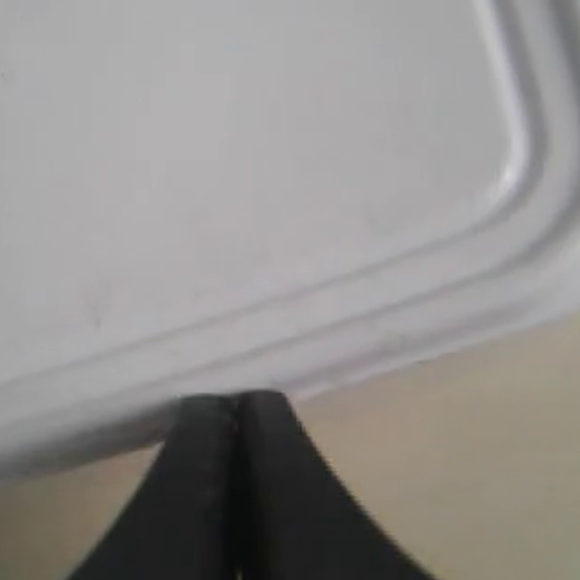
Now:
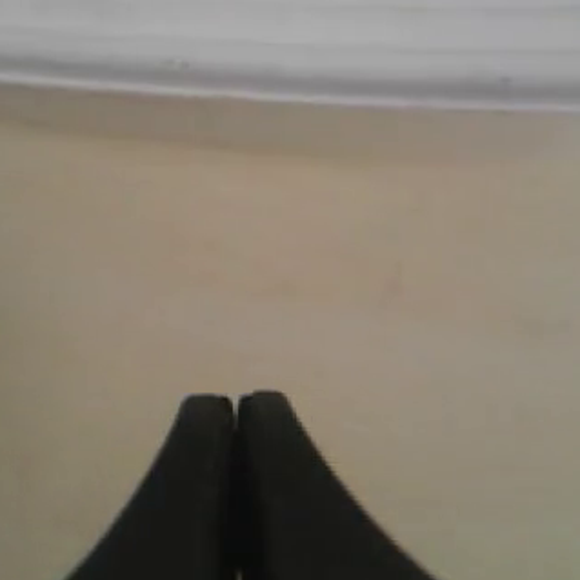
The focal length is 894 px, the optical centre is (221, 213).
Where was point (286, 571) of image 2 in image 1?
on the gripper
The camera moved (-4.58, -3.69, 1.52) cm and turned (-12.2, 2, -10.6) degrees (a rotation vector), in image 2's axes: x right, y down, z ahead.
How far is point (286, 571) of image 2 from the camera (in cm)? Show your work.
In image 1: it moves with the camera, so can't triangulate
Estimated depth ≈ 7.6 cm
